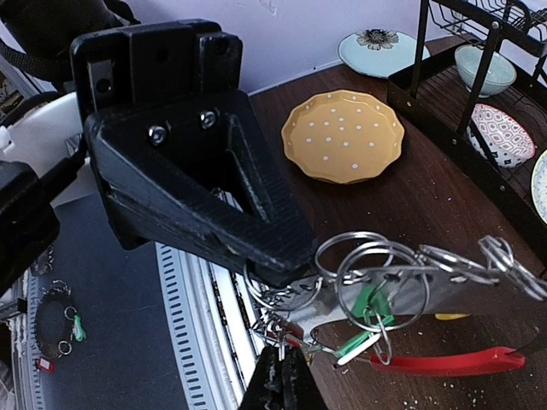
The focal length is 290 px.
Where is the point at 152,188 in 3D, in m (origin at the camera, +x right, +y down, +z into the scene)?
(-0.037, -0.004, 0.080)

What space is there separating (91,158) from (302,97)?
19.18 inches

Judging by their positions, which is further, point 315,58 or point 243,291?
point 315,58

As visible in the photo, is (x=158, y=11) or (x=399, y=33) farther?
(x=399, y=33)

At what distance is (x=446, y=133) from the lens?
359 millimetres

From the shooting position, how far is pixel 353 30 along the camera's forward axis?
572mm

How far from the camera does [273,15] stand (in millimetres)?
502

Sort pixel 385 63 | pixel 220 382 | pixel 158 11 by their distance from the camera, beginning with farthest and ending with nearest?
1. pixel 385 63
2. pixel 158 11
3. pixel 220 382

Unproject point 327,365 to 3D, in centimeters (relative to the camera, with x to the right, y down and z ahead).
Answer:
(6.0, 19.4, 30.6)

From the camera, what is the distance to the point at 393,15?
0.560 meters

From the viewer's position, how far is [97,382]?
33.6 centimetres

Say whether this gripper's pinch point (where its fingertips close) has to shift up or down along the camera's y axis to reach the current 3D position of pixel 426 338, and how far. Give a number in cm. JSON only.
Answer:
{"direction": "down", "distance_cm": 11.1}

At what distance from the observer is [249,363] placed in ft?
1.065

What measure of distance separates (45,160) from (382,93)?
0.531 m

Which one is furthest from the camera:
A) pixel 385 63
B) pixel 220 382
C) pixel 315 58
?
pixel 315 58

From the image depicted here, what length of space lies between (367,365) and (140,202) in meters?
0.323

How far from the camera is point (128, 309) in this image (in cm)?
39.0

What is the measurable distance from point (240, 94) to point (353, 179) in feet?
1.039

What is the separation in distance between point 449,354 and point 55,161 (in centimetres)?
40.5

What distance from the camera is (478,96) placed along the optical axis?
0.269 meters

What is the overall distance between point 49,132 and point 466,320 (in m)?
0.423

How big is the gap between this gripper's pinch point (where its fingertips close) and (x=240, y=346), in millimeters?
282

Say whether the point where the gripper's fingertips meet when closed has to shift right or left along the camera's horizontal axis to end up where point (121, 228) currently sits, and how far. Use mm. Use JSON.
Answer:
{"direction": "left", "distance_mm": 67}

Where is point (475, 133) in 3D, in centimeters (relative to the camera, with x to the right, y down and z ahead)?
(25.8, -9.0, 31.1)

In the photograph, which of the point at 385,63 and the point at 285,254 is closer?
the point at 285,254

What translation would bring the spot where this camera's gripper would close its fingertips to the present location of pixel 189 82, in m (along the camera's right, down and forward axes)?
(-0.037, -0.103, 0.015)

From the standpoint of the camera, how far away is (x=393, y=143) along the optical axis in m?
0.422
